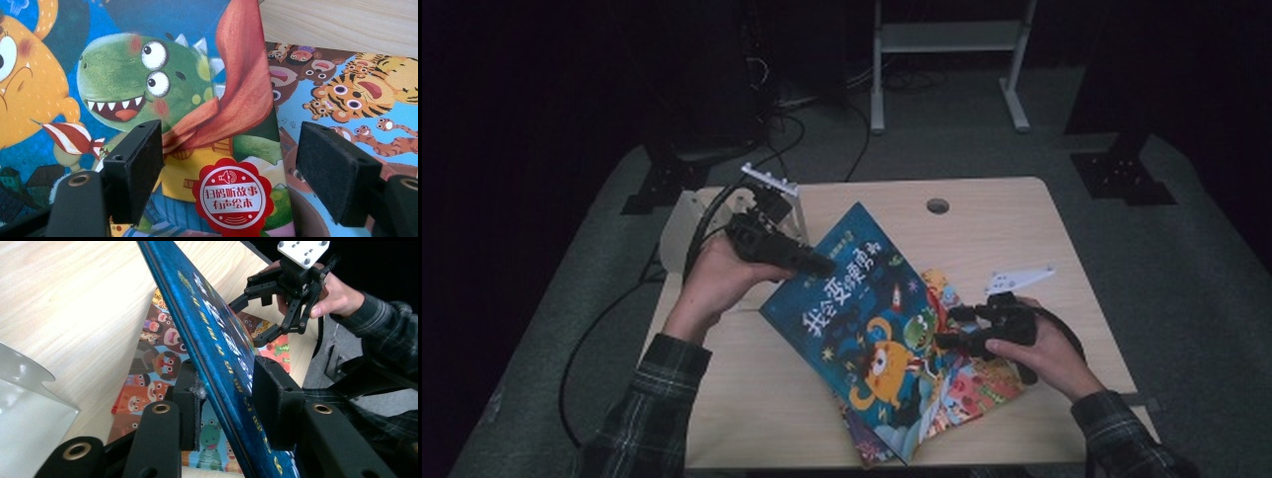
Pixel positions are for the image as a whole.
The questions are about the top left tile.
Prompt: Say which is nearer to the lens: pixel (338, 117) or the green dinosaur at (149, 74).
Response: The green dinosaur at (149, 74)

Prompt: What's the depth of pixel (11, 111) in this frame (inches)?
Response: Around 4.8 inches

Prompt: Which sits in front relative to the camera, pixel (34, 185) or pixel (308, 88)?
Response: Pixel (34, 185)

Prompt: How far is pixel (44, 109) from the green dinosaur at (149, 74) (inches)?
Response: Around 2.6 inches

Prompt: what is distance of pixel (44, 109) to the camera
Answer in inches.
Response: Around 4.6 inches

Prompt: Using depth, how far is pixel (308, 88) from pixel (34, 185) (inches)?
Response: Around 7.3 inches

